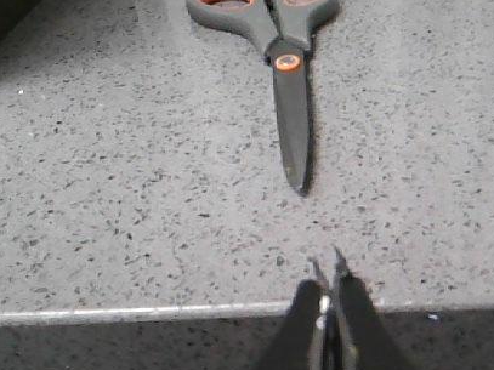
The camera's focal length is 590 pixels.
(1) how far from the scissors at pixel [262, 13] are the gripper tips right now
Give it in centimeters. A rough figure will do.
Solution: 21
